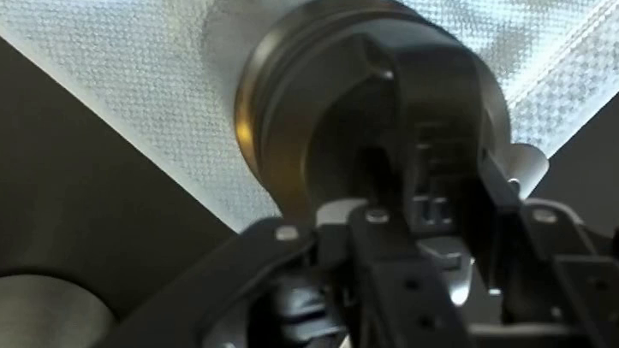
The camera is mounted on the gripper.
distance camera to the spot at pixel (x=574, y=180)	49.3 cm
more distant of the spot at pixel (x=304, y=343) / the spot at pixel (x=483, y=156)	The spot at pixel (x=483, y=156)
depth of the spot at pixel (x=316, y=189)	17.1 cm
the spot at pixel (x=501, y=54) z-depth	43.9 cm
deeper object, the spot at pixel (x=597, y=112) vs the spot at pixel (x=455, y=102)	The spot at pixel (x=597, y=112)
